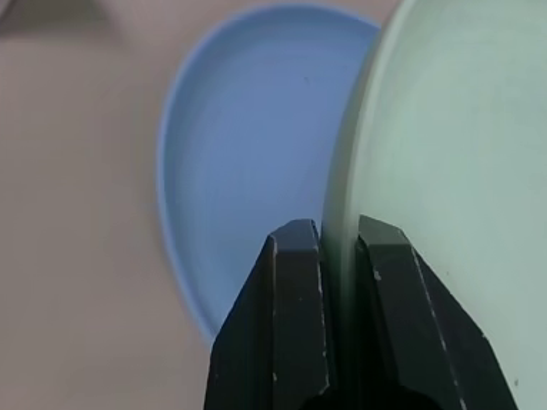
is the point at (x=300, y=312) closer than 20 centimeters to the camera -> Yep.
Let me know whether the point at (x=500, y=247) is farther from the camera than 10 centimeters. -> Yep.
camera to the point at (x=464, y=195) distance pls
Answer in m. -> Around 0.136 meters.
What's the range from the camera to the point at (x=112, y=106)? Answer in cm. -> Around 20.3 centimeters.
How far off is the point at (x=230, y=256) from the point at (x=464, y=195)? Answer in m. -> Around 0.097 meters.
